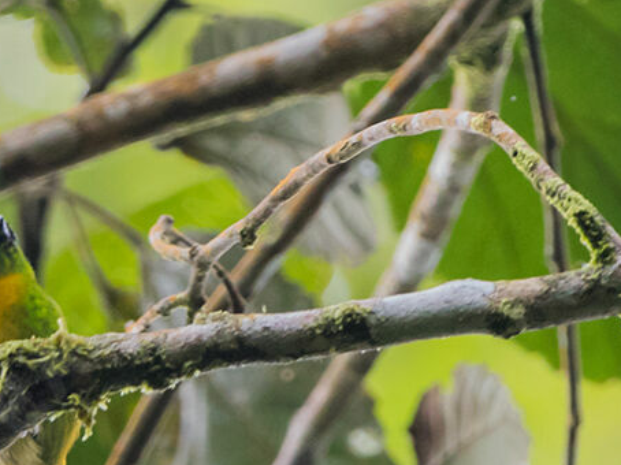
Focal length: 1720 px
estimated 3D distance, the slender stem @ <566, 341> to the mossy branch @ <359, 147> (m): 0.212
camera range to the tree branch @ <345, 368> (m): 0.744
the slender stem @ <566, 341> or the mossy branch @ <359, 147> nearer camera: mossy branch
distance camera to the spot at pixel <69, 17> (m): 0.823
